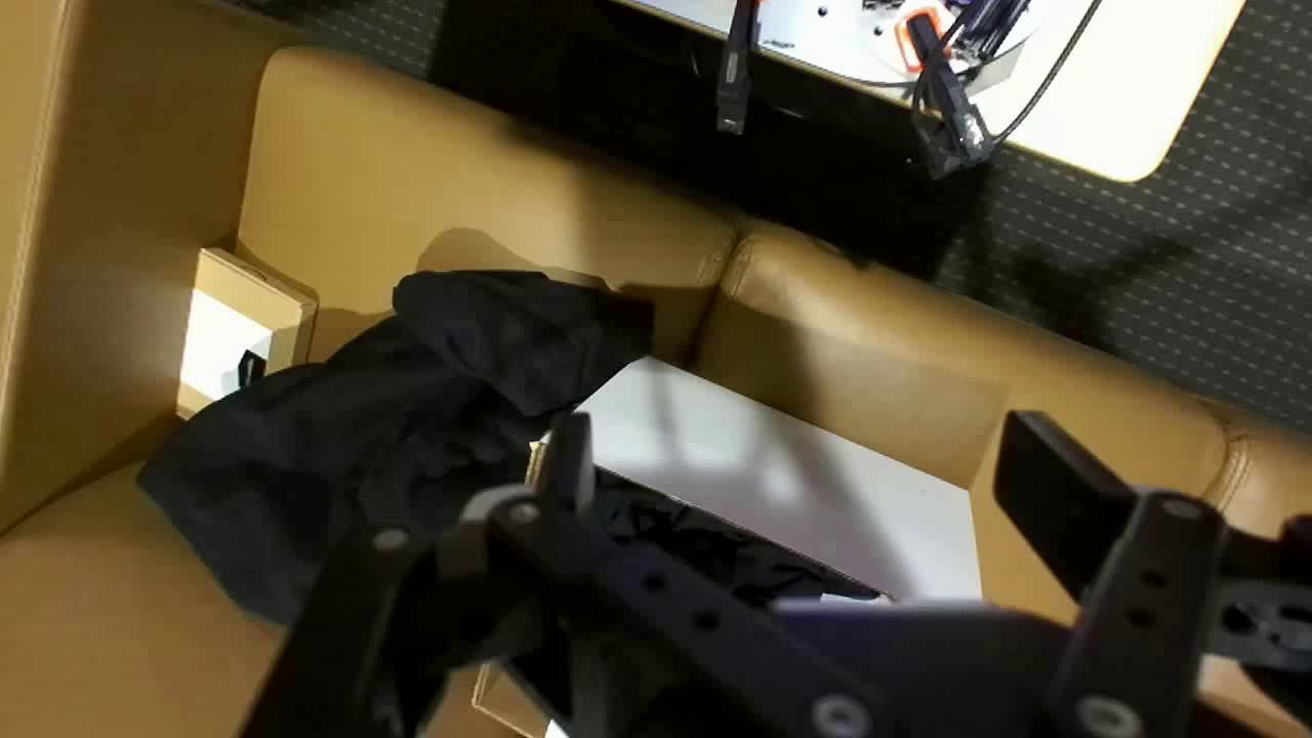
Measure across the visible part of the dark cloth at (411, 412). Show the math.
Real size ≈ 48.5 cm
Edge pixels: (197, 552), (598, 291)
Apparent size = √((598 - 197)² + (552 - 291)²) = 478 px
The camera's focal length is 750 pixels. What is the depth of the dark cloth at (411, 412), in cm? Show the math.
Depth = focal length · real size / apparent size = 750 · 48.5 / 478 = 76.1 cm
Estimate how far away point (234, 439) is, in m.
0.768
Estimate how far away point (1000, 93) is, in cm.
55.6
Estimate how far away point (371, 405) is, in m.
0.767
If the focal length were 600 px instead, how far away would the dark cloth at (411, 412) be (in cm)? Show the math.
Depth = focal length · real size / apparent size = 600 · 48.5 / 478 = 60.9 cm
